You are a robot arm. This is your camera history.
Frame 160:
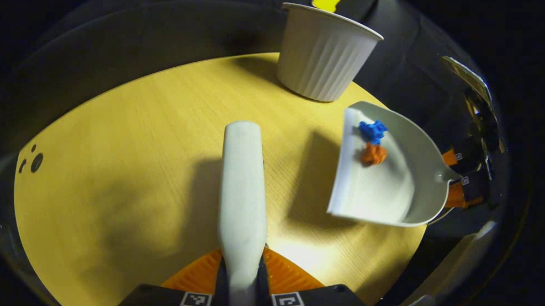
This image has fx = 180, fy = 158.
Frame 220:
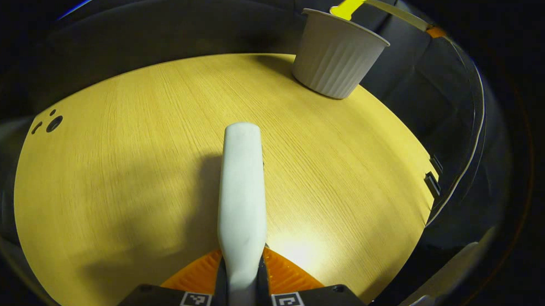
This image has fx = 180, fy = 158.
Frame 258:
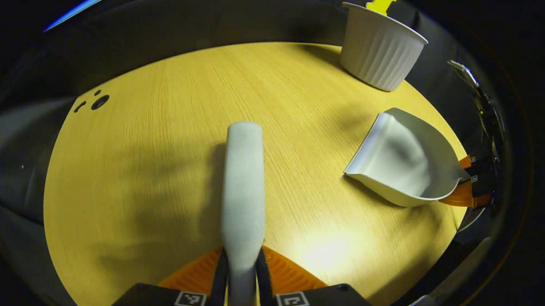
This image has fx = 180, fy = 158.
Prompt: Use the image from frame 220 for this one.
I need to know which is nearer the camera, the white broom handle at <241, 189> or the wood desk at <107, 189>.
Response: The white broom handle

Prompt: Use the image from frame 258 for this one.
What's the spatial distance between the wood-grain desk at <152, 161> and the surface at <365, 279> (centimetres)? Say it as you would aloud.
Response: Thirty-two centimetres

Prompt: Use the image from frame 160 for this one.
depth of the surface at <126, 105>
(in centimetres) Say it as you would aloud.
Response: Twenty-three centimetres

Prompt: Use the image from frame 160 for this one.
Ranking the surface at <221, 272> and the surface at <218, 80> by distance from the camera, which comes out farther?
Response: The surface at <218, 80>

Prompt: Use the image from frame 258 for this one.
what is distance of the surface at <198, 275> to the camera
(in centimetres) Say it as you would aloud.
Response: Eight centimetres

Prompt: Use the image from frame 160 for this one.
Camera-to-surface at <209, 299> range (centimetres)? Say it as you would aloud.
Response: Five centimetres

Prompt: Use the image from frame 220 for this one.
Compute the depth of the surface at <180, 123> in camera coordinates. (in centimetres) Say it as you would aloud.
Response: Twenty-three centimetres

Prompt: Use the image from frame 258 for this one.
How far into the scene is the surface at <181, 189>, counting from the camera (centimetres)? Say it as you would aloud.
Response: Seventeen centimetres

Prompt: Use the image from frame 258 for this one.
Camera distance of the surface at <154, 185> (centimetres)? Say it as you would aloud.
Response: Sixteen centimetres

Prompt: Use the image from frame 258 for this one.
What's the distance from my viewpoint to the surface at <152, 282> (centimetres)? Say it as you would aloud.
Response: Ten centimetres

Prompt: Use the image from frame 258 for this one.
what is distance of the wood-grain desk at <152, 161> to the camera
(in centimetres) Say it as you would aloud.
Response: Eighteen centimetres

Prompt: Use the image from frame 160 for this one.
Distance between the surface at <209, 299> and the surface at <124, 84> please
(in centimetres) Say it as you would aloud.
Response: Forty-six centimetres

